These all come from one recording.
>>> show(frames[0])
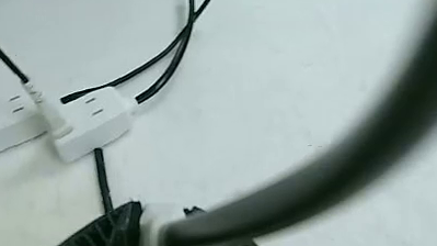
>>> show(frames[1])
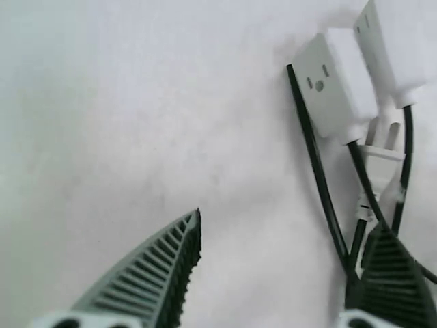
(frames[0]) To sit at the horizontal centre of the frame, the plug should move right.
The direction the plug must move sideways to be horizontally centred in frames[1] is left.
